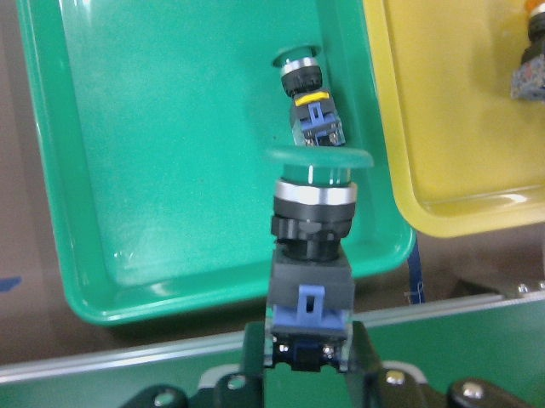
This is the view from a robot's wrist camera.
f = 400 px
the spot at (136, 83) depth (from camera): 29.1 centimetres
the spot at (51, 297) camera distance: 28.5 centimetres
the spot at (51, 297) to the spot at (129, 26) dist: 20.6 centimetres
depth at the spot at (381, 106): 27.1 centimetres
